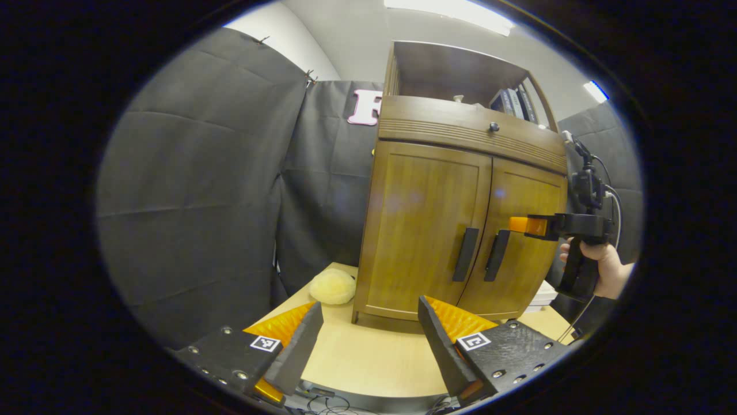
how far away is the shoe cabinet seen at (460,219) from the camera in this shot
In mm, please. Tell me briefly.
408 millimetres, roughly.
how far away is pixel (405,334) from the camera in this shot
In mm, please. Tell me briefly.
473 millimetres, roughly.
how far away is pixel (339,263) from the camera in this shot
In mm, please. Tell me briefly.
1011 millimetres, roughly.
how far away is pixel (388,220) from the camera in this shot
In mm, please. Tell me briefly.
443 millimetres, roughly.
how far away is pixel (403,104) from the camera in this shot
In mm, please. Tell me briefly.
409 millimetres, roughly.
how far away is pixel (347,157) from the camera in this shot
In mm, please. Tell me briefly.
975 millimetres, roughly.
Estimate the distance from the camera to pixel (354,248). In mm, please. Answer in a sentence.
It's 973 millimetres away.
